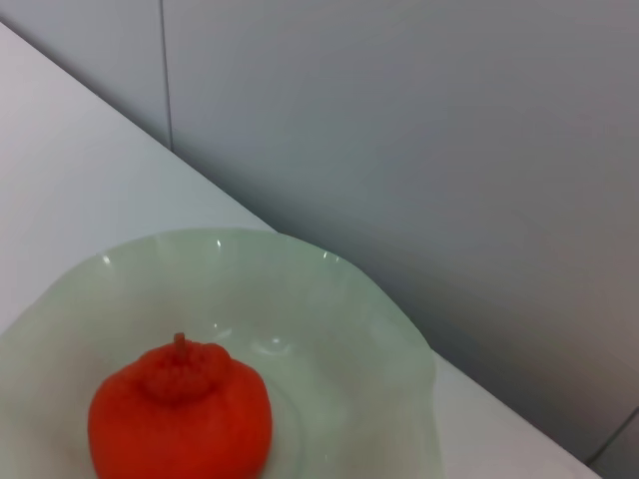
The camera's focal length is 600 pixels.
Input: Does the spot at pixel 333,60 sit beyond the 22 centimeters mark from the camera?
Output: yep
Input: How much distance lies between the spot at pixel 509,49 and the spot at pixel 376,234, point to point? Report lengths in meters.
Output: 0.160 meters
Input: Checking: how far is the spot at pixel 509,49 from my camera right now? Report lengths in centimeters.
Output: 28.5 centimeters
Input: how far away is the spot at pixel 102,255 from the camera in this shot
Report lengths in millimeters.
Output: 338 millimeters
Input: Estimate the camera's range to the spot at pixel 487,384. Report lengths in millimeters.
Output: 435 millimeters
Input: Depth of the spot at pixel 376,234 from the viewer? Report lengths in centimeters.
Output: 41.1 centimeters
